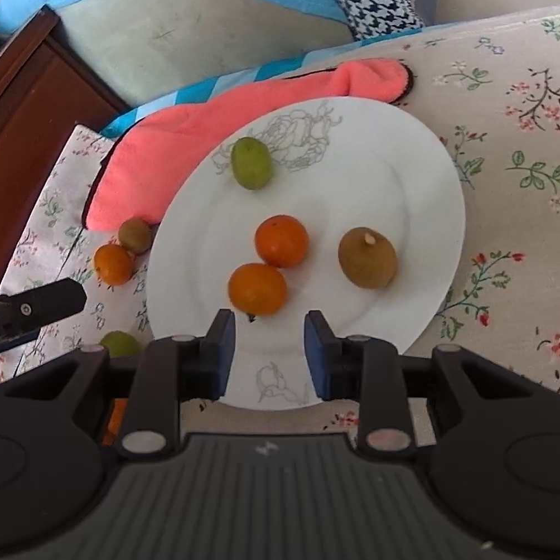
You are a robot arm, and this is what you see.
> which is nearer, the brown kiwi-like fruit at pixel <367, 257> or the green fruit at pixel <251, 162>
brown kiwi-like fruit
> distance camera the plate at pixel <432, 181>
In millimeters, please. Leave out the unit.
208
> Please work out how wide the brown kiwi-like fruit at pixel <367, 257> is. In millimeters, please. Leave out the unit.
29
> Do you know how wide the green fruit at pixel <251, 162> is (millimeters)? Leave out the unit.
29
